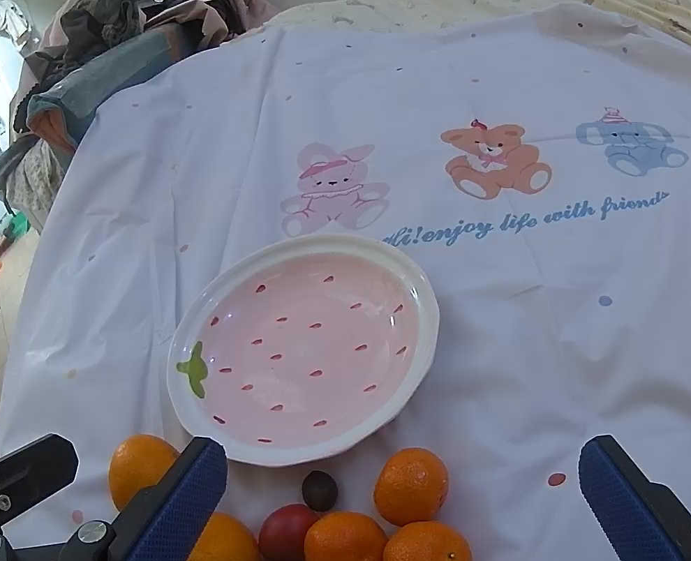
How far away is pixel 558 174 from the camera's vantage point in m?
0.366

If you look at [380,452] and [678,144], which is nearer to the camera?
[380,452]

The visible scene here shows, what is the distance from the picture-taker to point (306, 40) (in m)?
0.746

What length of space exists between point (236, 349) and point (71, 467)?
0.669 ft

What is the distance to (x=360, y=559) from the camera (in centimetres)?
17.4

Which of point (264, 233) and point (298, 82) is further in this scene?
point (298, 82)

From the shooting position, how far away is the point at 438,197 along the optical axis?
1.258 ft

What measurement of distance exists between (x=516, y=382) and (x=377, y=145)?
0.321 metres

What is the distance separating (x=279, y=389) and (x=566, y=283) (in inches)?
8.60

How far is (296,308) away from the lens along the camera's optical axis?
0.344 metres

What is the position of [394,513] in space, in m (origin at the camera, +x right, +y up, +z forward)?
(0.022, -0.115, 0.190)

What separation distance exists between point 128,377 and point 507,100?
0.511m

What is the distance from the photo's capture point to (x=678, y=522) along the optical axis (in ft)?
0.176

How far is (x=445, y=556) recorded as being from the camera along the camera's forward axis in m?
0.161

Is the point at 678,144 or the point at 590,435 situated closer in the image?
the point at 590,435

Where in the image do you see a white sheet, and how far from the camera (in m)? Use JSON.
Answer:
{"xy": [663, 357], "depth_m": 0.215}

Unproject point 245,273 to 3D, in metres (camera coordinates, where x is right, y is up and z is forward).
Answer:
(-0.085, 0.006, 0.358)

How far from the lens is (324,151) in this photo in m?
0.491
